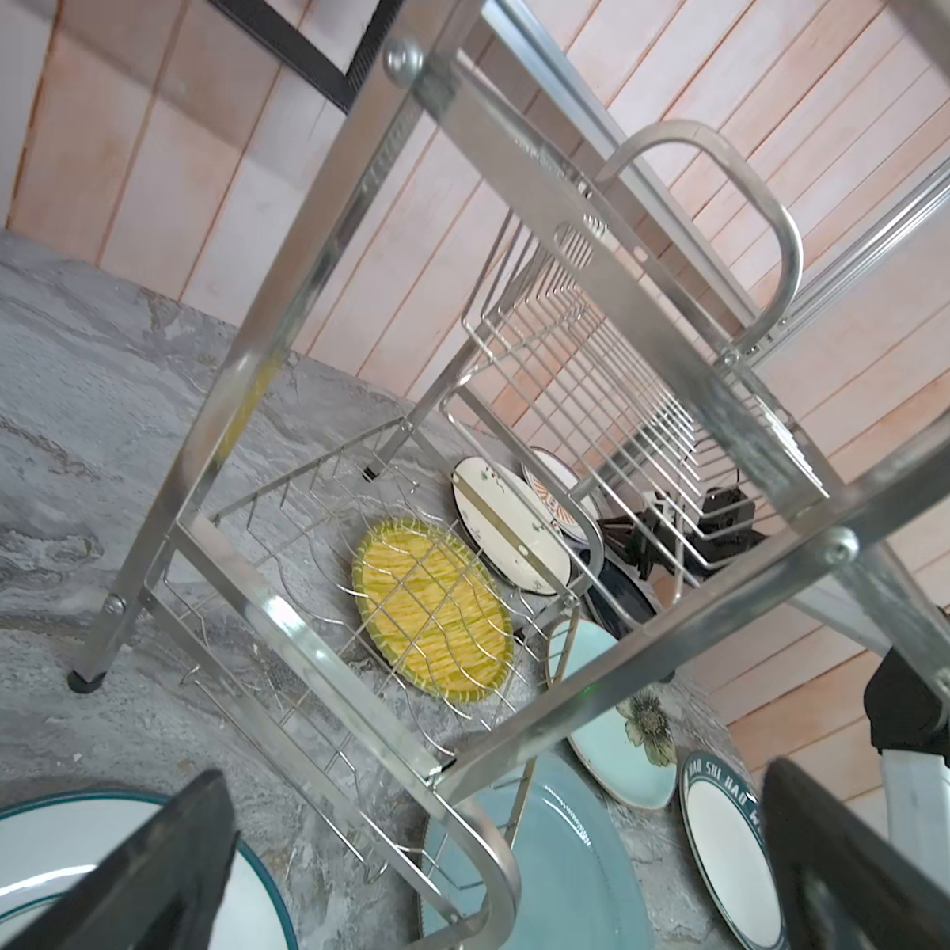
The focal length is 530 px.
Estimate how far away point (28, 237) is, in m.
0.475
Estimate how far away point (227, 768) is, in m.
0.315
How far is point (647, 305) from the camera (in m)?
0.143
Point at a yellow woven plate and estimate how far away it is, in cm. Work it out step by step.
Position in the image: (434, 611)
Edge pixels: (385, 522), (478, 699)
Span in pixels = sqrt((478 - 385)**2 + (699 - 522)**2) = 200 px
Real span ~ 17.4 cm
Distance = focal length * real span / span in pixels = 530 * 17.4 / 200 = 46.1 cm
